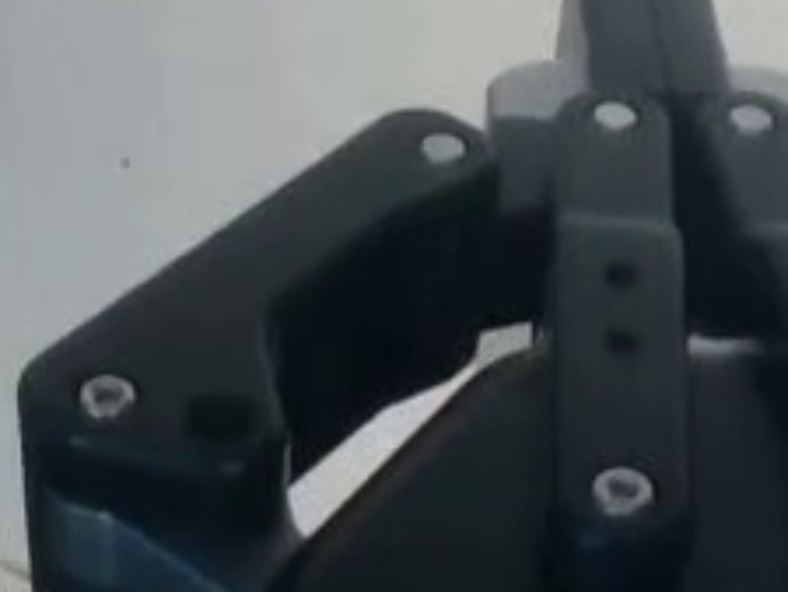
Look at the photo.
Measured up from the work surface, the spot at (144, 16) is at 0 mm.
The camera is 526 mm above the work surface.
